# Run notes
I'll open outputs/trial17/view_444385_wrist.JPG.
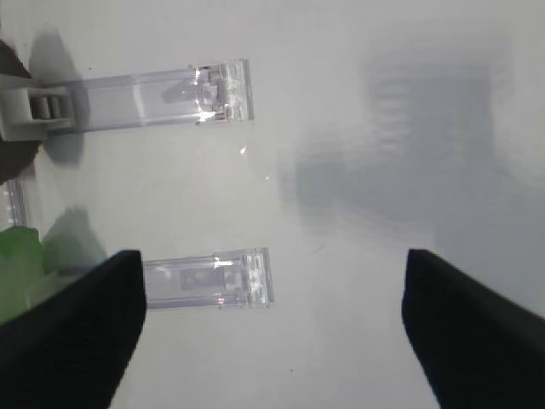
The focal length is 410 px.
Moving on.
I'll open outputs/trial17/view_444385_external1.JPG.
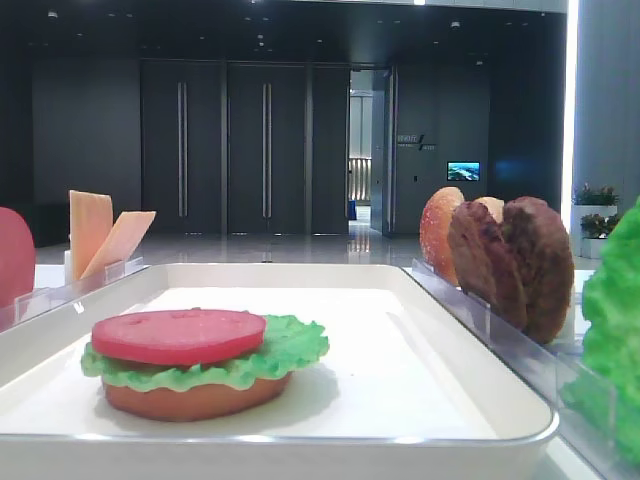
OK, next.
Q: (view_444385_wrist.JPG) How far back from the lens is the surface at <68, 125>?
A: 10.7 inches
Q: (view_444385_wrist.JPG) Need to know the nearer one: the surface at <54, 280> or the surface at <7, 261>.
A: the surface at <7, 261>
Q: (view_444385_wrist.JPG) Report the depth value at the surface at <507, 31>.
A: 9.8 inches
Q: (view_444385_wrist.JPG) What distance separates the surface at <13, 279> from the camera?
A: 9.5 inches
